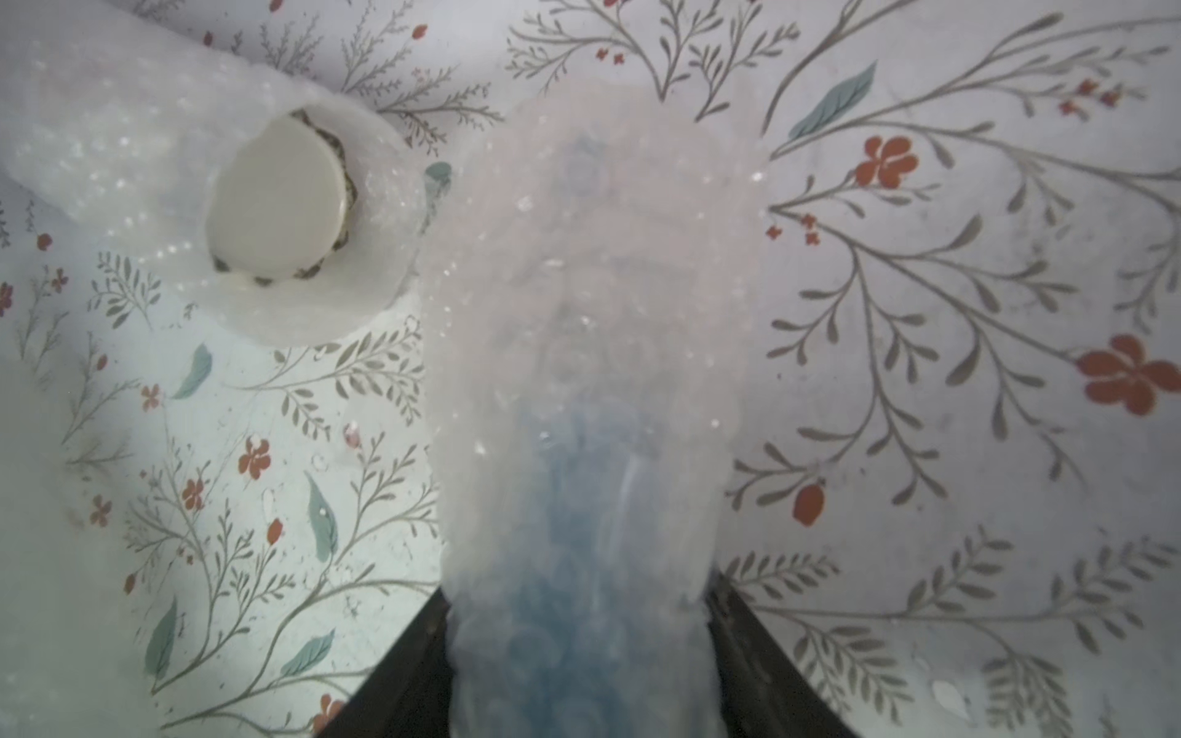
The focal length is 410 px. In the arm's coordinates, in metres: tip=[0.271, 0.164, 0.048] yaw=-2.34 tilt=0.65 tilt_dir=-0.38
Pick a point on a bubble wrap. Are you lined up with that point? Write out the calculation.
Bubble wrap: pixel (133, 111)
Spot straight below the gripper: (619, 551)
Error right in the image ≈ -0.115 m
Error up in the image ≈ 0.111 m
Image right, in the arm's axes = (cos(yaw), sin(yaw)) = (cos(-2.34), sin(-2.34)) = (-0.696, -0.718)
Image up, in the arm's axes = (-sin(yaw), cos(yaw)) = (0.718, -0.696)
Move = error right * image right + error up * image up = -0.115 * (-0.696, -0.718) + 0.111 * (0.718, -0.696) = (0.160, 0.005) m
Target = tip + move = (0.271, 0.164) + (0.160, 0.005) = (0.431, 0.169) m
Length of the move = sqrt(0.160^2 + 0.005^2) = 0.160 m
Lined up (within 0.02 m)? 0.160 >= 0.02, so no
